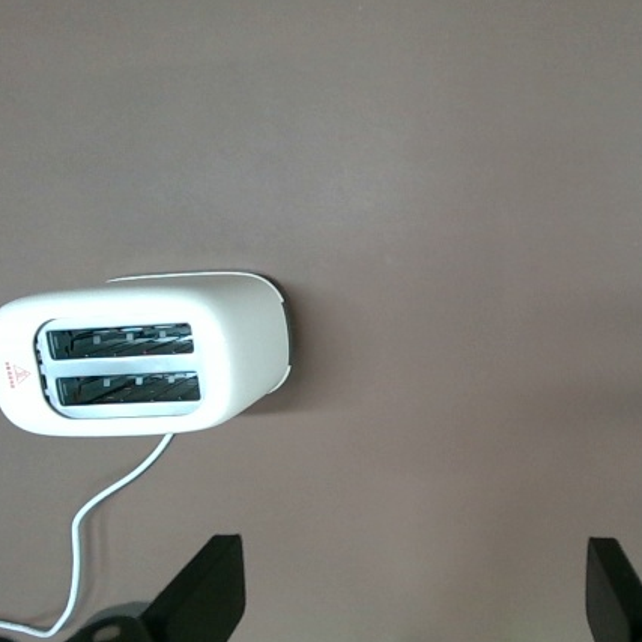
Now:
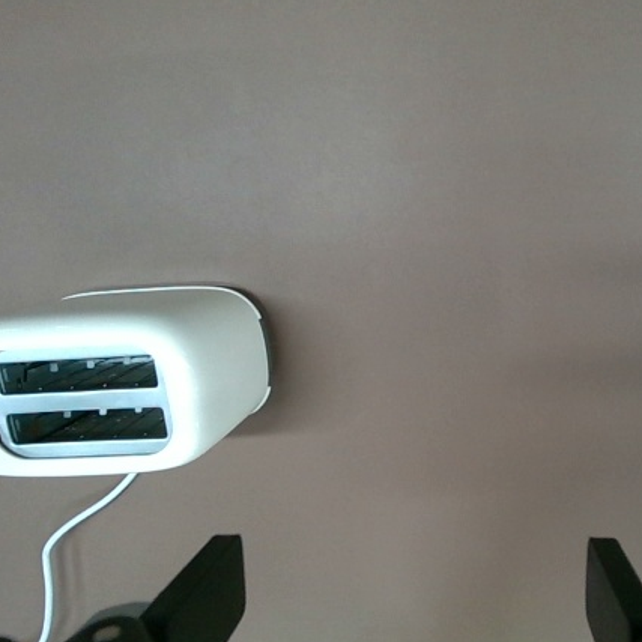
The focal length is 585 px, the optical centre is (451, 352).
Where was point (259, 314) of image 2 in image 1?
[282, 298]
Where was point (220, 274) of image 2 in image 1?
[246, 262]
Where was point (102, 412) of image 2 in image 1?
[139, 382]
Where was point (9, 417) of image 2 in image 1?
[58, 380]
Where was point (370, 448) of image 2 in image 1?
[382, 426]
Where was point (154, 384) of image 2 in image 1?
[190, 350]
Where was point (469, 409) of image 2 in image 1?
[475, 389]
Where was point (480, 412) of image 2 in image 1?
[484, 392]
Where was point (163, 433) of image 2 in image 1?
[196, 397]
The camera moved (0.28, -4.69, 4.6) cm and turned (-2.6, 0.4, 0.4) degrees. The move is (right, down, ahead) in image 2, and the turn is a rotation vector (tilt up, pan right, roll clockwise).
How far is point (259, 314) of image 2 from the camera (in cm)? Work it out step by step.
Match in image 1: (282, 298)
Lens distortion: small
Without the rotation = (282, 298) rotated by (2.6, -0.4, -0.4) degrees = (276, 272)
Shift in y = 272 - 314 = -42 px
Pixels from centre = 272 - 352 = -80 px
Depth = (focal length · move down - pixels from centre · move ahead) / shift = (585 · (-4.69) - (-80) · 4.6) / (-42) = (-2743.65 - (-368)) / (-42) = -2375.65 / (-42) = 56.6 cm
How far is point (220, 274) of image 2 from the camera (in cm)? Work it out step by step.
Match in image 1: (246, 262)
Lens distortion: small
Without the rotation = (246, 262) rotated by (2.6, -0.4, -0.4) degrees = (239, 236)
Shift in y = 236 - 274 = -38 px
Pixels from centre = 236 - 352 = -116 px
Depth = (focal length · move down - pixels from centre · move ahead) / shift = (585 · (-4.69) - (-116) · 4.6) / (-38) = (-2743.65 - (-533.6)) / (-38) = -2210.05 / (-38) = 58.2 cm
